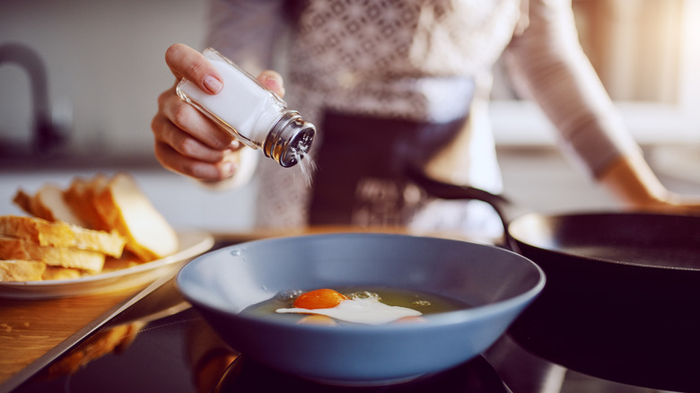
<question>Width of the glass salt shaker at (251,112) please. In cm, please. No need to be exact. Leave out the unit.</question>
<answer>4</answer>
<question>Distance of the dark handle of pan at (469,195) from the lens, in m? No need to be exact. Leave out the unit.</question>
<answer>0.62</answer>
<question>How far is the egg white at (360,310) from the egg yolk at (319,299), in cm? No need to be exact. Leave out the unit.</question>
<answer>3</answer>
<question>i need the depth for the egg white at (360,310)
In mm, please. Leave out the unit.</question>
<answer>486</answer>
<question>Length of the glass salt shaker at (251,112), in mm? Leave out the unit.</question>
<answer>99</answer>
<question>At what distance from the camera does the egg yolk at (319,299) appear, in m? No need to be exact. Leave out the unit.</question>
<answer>0.50</answer>
